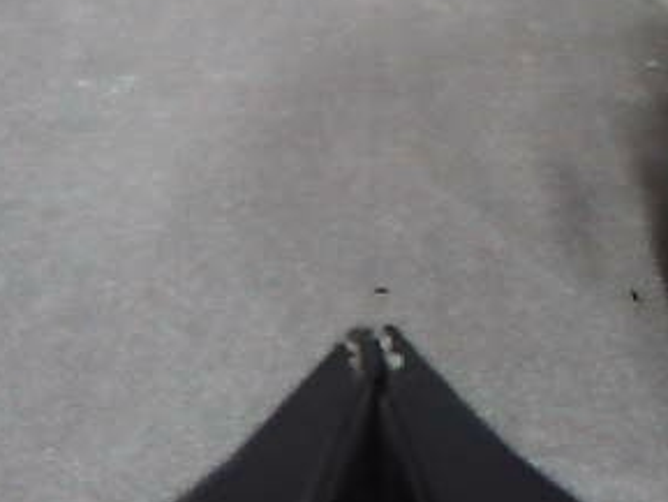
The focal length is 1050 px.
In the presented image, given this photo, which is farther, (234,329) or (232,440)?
(234,329)

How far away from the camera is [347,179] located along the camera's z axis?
0.355 meters

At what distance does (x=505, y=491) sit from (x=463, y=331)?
8.26 inches

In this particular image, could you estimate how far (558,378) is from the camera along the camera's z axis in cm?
28.5

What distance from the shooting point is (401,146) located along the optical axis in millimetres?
369

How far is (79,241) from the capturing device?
13.24 inches

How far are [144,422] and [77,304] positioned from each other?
5.2 cm

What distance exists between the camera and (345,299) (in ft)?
1.023

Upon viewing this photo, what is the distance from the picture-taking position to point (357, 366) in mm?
118

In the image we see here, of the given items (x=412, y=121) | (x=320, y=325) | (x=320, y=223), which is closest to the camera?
(x=320, y=325)

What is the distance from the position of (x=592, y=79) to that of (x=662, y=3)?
199 millimetres

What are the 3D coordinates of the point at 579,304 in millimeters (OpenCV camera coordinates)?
(71, 15, 305)

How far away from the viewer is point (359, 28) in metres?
0.436

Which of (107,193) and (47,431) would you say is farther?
(107,193)

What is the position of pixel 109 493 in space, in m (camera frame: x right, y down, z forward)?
(-0.054, 0.058, 0.265)

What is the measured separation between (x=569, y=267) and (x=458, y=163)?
61mm

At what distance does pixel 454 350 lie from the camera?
0.294 metres

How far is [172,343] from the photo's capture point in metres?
0.301

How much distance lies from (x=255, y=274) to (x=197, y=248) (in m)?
0.023

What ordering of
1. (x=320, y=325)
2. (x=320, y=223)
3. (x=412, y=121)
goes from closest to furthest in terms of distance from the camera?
(x=320, y=325)
(x=320, y=223)
(x=412, y=121)

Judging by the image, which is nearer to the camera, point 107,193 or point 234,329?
point 234,329

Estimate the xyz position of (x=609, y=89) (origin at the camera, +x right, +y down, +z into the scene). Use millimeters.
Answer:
(104, -61, 391)

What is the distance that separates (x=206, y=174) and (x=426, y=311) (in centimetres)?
9.9
